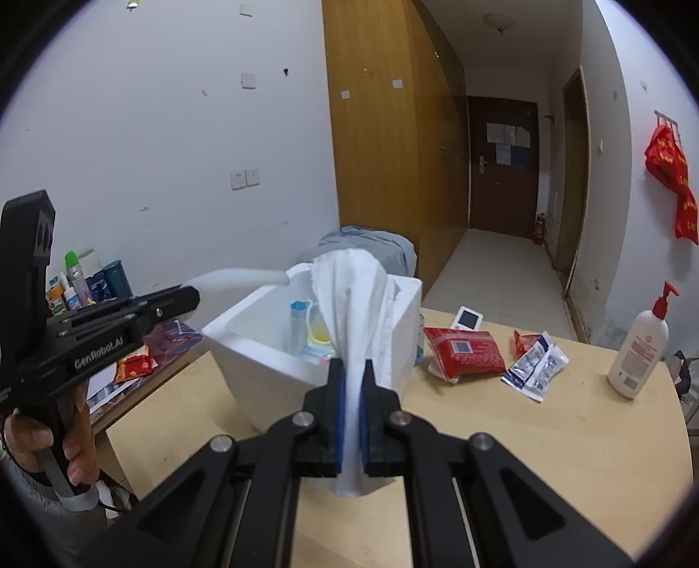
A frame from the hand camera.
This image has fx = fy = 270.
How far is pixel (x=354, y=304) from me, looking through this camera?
12.4 centimeters
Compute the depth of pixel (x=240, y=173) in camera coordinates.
109.8 centimeters
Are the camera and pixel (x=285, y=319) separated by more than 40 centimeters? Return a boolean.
False
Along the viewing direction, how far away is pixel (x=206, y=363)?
43.5 centimeters
